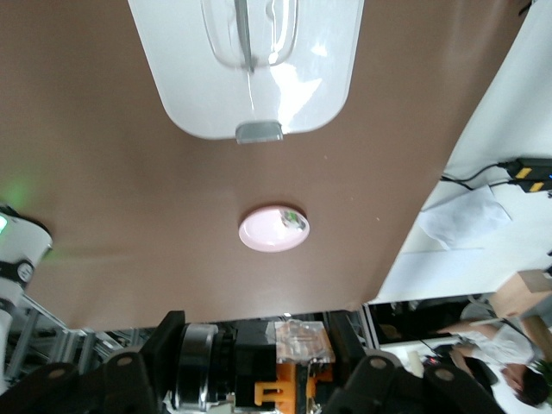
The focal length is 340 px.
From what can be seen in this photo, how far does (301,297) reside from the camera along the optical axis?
125.8 cm

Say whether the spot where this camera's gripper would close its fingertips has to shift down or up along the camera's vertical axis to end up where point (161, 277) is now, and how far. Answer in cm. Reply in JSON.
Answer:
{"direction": "down", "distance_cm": 14.3}

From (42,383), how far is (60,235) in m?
0.862

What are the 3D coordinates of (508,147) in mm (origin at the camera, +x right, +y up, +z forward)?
(524, 143, 755)

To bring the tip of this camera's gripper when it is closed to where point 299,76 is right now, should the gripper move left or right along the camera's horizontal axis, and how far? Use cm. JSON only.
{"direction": "right", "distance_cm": 3.5}

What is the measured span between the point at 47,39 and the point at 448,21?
23.69 inches

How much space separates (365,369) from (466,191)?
89.4cm

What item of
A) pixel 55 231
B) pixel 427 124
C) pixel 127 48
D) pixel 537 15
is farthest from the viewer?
pixel 55 231

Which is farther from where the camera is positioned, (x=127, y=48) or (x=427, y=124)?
(x=427, y=124)

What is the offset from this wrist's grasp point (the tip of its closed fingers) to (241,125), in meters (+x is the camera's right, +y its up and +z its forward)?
(-0.039, 0.177, 0.284)

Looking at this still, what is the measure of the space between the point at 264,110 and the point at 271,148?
9.73 inches

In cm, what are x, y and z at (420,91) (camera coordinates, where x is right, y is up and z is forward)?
(26.1, 21.9, 61.1)

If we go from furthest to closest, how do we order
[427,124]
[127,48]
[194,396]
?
[427,124], [127,48], [194,396]

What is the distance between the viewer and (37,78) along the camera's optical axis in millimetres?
518

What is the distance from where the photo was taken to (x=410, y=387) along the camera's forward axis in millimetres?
106

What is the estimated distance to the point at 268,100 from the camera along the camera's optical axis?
16.59 inches

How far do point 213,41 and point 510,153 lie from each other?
0.734 metres

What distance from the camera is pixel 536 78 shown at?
621 mm

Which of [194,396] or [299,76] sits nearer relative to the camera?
[194,396]

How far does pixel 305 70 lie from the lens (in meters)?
0.395

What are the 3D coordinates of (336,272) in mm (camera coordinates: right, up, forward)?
(195, -206, 1124)

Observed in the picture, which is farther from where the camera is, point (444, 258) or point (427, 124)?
point (444, 258)

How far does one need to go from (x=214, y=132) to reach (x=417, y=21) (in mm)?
360

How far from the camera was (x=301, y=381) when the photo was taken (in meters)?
0.129

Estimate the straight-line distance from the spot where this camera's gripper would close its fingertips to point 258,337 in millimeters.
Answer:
26

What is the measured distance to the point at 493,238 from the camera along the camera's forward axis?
1072 mm

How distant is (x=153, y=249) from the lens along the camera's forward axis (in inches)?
35.80
